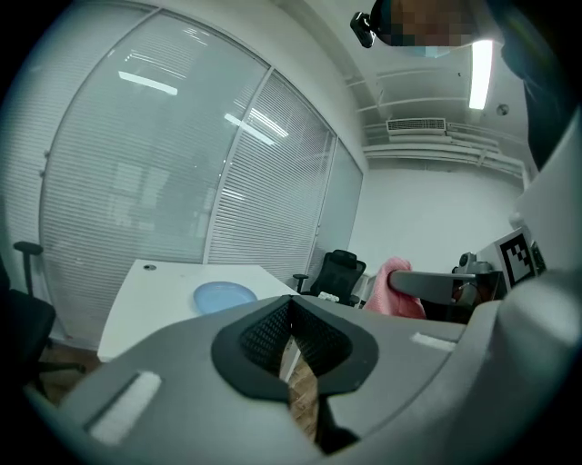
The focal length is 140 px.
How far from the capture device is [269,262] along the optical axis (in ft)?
3.77

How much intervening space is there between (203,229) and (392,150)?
2.96 meters

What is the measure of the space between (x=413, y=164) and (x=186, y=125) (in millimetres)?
3210

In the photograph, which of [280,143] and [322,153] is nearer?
[280,143]

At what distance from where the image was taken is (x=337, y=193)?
1.79 m

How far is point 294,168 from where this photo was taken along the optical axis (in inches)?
45.89

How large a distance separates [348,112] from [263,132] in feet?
5.87

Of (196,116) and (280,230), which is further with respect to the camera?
(280,230)

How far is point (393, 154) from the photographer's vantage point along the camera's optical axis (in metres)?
1.92

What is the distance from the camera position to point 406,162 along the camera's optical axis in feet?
6.48

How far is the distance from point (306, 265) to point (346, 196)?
1218 millimetres

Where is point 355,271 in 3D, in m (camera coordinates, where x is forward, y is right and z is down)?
(1.456, 0.725, 0.461)

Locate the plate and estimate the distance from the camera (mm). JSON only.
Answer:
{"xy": [225, 295], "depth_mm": 506}

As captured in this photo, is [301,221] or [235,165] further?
[301,221]

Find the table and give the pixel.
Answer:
(155, 295)

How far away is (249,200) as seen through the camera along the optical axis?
927 mm

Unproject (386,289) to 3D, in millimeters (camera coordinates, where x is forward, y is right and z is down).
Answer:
(140, 115, 71)

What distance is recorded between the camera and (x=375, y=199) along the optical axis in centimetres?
225.1

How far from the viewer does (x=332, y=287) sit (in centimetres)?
148.2
